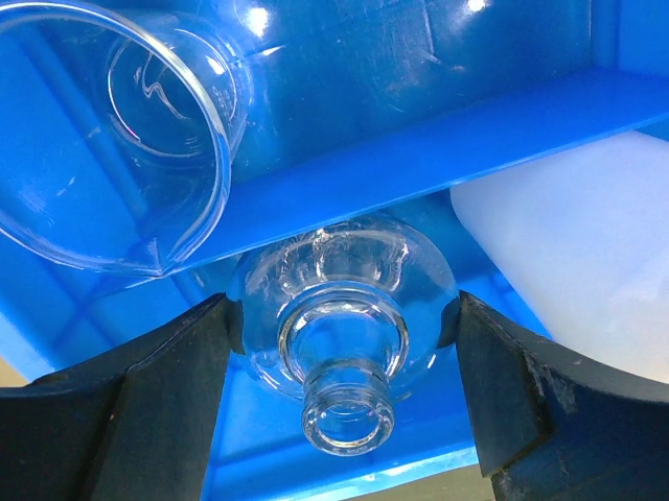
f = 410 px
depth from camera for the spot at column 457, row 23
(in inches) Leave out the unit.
5.5
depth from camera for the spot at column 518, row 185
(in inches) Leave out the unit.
5.0
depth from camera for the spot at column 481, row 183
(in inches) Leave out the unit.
5.6
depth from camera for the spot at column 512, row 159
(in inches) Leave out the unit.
4.2
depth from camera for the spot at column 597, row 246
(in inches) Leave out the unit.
3.9
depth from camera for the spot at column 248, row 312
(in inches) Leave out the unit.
4.8
